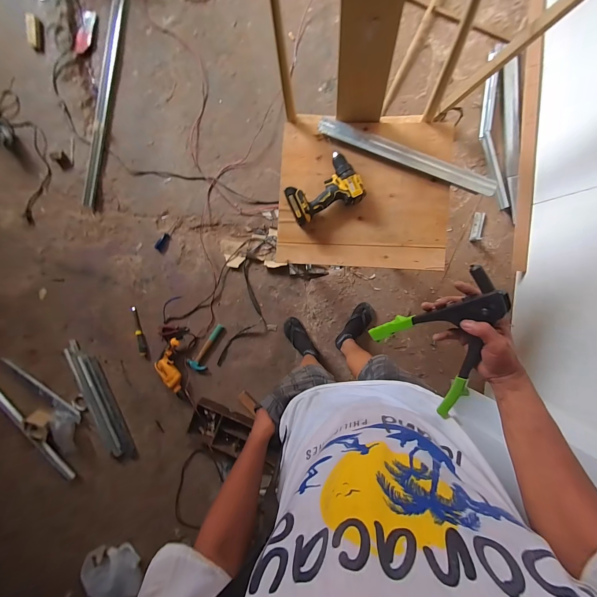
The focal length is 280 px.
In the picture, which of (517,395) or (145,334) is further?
(145,334)

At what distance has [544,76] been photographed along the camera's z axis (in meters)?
1.088

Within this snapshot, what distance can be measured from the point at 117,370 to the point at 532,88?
7.723ft

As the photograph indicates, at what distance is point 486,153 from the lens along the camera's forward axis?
47.23 inches

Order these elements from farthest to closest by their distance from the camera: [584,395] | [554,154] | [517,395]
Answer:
1. [554,154]
2. [584,395]
3. [517,395]

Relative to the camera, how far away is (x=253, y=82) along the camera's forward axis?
131.4 cm

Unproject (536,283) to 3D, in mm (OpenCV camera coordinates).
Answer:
(971, -62, 1133)

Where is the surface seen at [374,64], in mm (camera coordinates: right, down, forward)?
(188, -582, 689)

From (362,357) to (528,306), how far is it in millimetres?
737

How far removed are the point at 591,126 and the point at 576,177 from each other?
15.2cm

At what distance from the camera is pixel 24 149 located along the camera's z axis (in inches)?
59.54

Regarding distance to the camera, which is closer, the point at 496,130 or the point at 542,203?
the point at 542,203

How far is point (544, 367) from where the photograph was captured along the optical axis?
1.061 meters

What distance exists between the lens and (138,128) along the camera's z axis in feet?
4.513

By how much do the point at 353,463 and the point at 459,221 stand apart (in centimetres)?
128.9

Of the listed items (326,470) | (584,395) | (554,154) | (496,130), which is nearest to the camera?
(326,470)

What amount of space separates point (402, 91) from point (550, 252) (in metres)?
0.908

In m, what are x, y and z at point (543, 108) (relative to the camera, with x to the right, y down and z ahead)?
(0.982, -0.762, 1.109)

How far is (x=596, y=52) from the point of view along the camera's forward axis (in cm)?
88.0

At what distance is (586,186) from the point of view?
92.7 cm

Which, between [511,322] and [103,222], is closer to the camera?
[511,322]

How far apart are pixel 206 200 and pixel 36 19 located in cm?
128.9

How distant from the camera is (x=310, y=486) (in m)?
0.305
